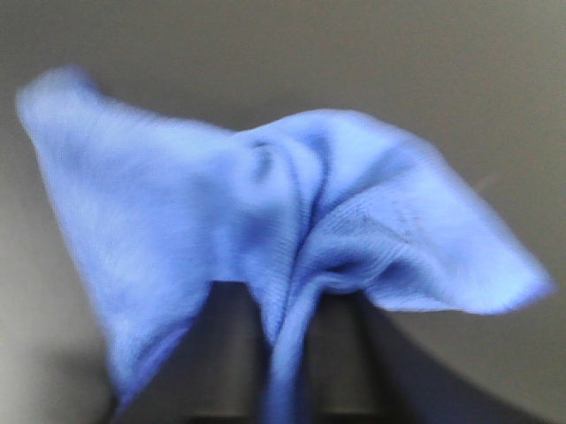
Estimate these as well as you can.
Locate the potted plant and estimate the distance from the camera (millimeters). I can't find the potted plant in this picture.
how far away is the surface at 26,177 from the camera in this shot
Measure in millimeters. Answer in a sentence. The surface at 26,177 has a depth from the camera of 151 mm.
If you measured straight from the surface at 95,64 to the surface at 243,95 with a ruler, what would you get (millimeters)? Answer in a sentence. A straight line from the surface at 95,64 to the surface at 243,95 would be 52 mm long.
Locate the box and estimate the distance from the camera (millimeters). The camera can't see the box from here.
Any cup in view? No
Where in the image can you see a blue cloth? 178,203
